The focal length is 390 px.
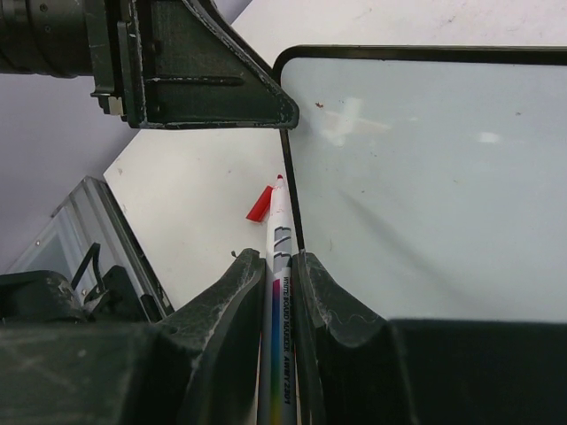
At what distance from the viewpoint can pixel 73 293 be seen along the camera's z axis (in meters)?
0.356

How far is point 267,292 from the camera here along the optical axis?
12.5cm

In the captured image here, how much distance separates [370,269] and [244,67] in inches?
5.69

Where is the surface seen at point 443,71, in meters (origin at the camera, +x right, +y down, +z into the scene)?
(0.068, -0.060, 0.162)

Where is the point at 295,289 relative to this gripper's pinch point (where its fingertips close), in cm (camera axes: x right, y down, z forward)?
(0.6, 0.7, -2.7)

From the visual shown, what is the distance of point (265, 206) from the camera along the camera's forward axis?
0.403 meters

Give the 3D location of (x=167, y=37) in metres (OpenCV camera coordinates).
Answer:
(-0.056, -0.085, 0.187)

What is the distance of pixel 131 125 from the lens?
19.5 cm

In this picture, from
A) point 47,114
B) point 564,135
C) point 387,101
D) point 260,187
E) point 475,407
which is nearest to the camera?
point 475,407

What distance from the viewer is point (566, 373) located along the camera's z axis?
30 millimetres

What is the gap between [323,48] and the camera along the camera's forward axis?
19.1 centimetres

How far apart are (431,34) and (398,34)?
0.036 meters

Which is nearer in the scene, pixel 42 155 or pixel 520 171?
pixel 520 171

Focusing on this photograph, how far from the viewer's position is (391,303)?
0.252m

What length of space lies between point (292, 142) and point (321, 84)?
0.148ft

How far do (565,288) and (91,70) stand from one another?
0.257 metres

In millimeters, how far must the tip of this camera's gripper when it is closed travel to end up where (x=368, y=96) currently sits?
97

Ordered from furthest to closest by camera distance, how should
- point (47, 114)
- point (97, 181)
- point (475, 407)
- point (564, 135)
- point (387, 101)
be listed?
1. point (97, 181)
2. point (47, 114)
3. point (387, 101)
4. point (564, 135)
5. point (475, 407)

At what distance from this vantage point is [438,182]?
0.189 metres

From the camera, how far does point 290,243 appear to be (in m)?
0.151

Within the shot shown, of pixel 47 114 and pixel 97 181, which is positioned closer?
pixel 47 114

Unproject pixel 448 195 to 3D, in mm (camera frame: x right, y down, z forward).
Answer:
(81, -8, 188)

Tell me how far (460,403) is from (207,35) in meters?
0.196

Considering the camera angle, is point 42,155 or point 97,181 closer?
point 42,155

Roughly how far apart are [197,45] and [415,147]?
0.390 feet

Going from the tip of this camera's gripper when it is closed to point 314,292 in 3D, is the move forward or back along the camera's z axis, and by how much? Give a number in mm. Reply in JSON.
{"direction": "back", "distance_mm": 52}

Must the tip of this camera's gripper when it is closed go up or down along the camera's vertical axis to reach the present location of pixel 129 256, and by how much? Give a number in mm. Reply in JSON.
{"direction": "down", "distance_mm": 37}
